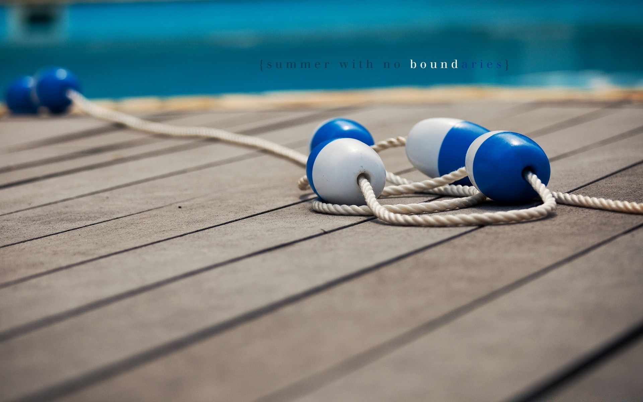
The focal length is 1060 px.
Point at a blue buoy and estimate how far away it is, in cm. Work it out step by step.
Pixel: (441, 145)
Edges: (407, 157), (487, 129)
Size in the image = √((487 − 407)² + (157 − 129)²) = 85 px
Actual size ≈ 11.0 cm
Depth = focal length × actual size ÷ size in the image = 1060 × 11.0 ÷ 85 = 137.2 cm
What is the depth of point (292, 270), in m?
1.134
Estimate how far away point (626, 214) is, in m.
1.235
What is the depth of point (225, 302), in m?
1.079
